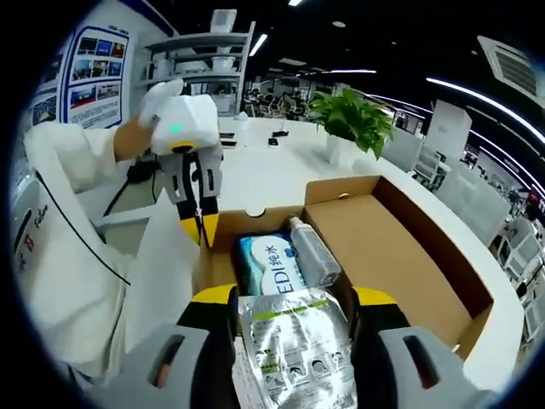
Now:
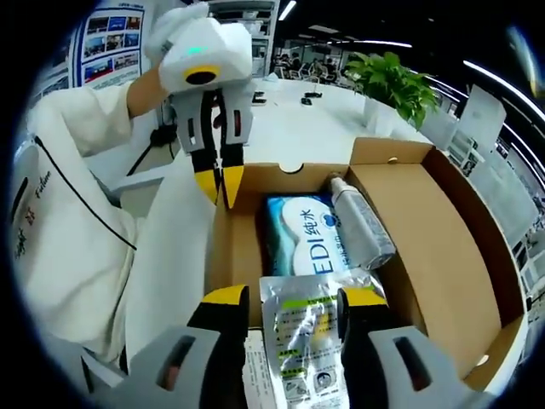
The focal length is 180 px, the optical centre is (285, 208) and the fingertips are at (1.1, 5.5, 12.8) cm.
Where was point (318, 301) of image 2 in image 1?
[282, 313]
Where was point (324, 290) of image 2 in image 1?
[286, 304]
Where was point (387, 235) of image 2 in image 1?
[333, 259]
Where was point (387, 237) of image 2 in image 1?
[334, 260]
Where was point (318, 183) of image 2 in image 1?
[279, 223]
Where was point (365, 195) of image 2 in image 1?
[317, 229]
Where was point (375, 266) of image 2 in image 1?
[327, 284]
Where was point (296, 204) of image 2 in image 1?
[262, 241]
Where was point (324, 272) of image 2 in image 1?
[286, 292]
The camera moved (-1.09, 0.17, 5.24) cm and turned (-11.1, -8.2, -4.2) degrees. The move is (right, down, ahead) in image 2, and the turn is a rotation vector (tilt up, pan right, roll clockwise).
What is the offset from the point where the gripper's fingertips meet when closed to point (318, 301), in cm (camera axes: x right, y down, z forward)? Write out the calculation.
Same point in image 1: (282, 313)
Lens distortion: too large to triangulate
Estimated depth ≈ 12.6 cm
Right of the camera ≈ 2.5 cm
Down from the camera ≈ 7.4 cm
From the fingertips = (right, down, depth) − fingertips = (2.5, 7.4, 12.6) − (1.1, 5.5, 12.8) = (1.4, 1.9, -0.2) cm
Would closing now pinch that exact spot? no
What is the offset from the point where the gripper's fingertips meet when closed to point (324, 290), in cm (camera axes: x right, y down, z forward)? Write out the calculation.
Same point in image 1: (286, 304)
Lens distortion: too large to triangulate
Estimated depth ≈ 13.4 cm
Right of the camera ≈ 3.1 cm
Down from the camera ≈ 6.7 cm
From the fingertips = (right, down, depth) − fingertips = (3.1, 6.7, 13.4) − (1.1, 5.5, 12.8) = (2.0, 1.2, 0.6) cm
Would closing now pinch that exact spot? maybe
